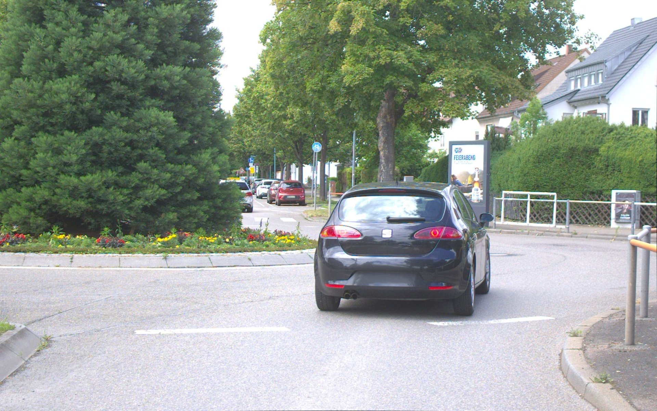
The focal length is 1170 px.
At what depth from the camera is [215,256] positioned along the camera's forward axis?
1983 cm

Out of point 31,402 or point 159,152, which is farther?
point 159,152

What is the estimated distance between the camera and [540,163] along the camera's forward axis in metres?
37.0

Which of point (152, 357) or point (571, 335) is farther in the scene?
point (571, 335)

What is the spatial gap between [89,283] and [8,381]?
7.76m

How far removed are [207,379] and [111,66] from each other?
14044mm

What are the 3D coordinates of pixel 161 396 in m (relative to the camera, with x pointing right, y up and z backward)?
(-1.15, -1.35, -8.18)

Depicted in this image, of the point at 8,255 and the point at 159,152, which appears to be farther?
the point at 159,152

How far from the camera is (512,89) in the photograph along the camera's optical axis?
46.5 m

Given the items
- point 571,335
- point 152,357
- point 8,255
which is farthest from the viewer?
point 8,255

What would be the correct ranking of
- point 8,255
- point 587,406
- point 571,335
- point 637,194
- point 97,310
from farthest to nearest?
point 637,194 > point 8,255 > point 97,310 > point 571,335 > point 587,406

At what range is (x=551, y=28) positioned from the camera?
47.3m

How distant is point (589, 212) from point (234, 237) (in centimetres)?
1691

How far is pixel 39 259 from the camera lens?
1905 centimetres

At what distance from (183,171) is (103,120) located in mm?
1854

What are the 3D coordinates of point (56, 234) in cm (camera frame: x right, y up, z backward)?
(-492, -59, -2143)

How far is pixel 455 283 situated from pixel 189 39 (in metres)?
12.6

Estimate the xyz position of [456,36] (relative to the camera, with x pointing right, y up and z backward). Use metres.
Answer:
(5.03, 6.30, -45.29)

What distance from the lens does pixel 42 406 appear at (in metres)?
7.85

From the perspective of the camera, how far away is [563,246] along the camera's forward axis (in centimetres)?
2767

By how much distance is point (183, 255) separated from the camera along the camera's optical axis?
779 inches

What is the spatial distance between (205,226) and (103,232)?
203 cm

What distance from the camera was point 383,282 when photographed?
12.0m
